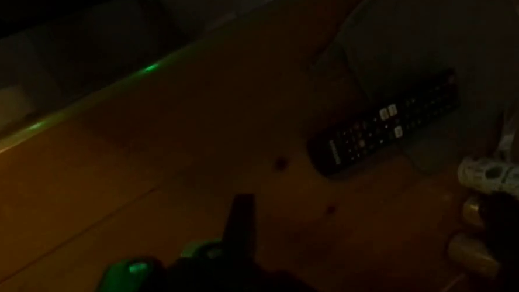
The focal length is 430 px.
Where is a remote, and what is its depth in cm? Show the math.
Pixel: (383, 122)
Edge pixels: (377, 107), (395, 143)
Size in pixels = √((395 - 377)² + (143 - 107)²) = 40 px
Physical size ≈ 4.1 cm
Depth = focal length · physical size / size in pixels = 430 · 4.1 / 40 = 44.1 cm
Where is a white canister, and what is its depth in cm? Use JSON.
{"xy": [505, 181], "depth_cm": 44.5}
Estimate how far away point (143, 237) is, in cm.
35.2
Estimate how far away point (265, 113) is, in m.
0.382
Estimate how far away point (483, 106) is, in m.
0.492
